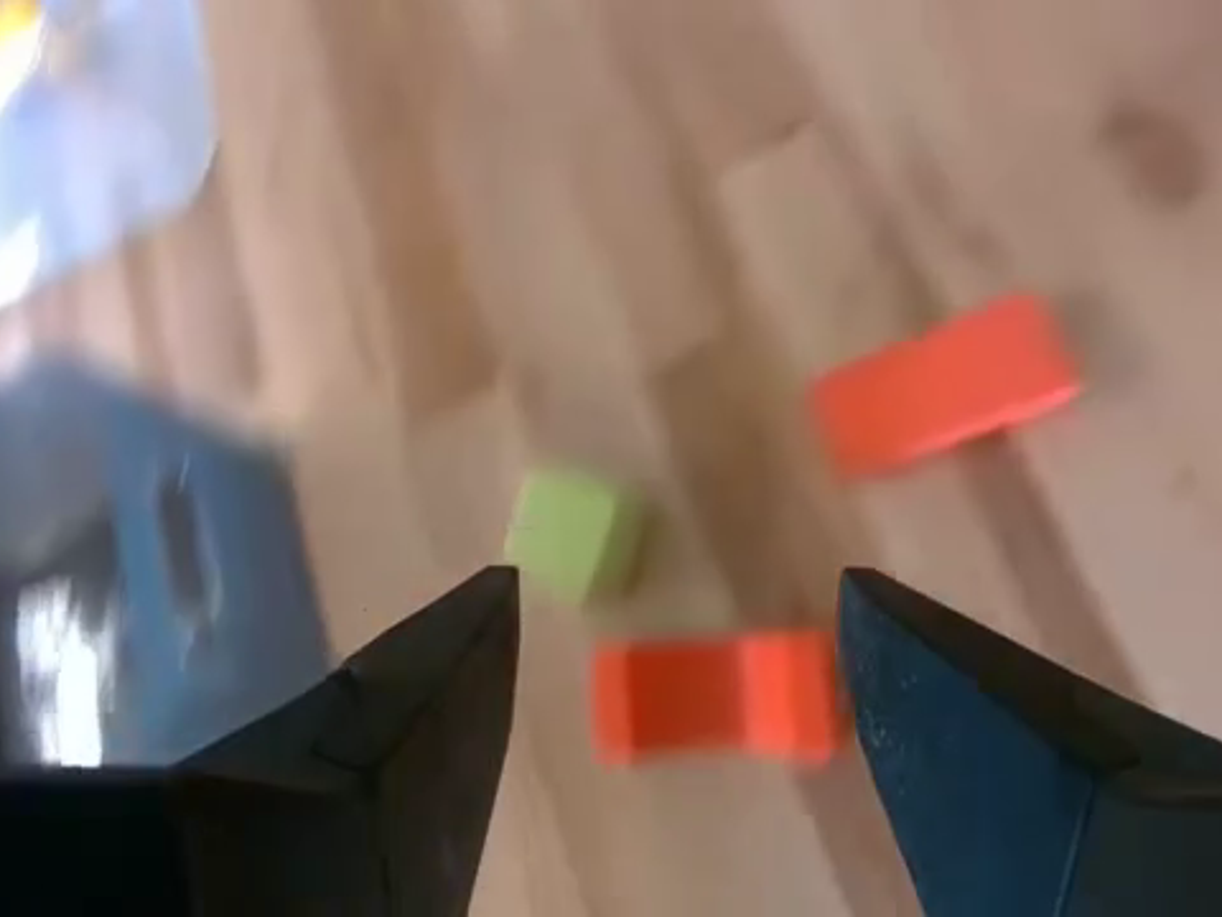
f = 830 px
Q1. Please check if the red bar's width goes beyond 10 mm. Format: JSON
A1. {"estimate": true}

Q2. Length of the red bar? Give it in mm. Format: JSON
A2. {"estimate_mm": 64}

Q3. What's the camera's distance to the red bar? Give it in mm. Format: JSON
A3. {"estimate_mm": 211}

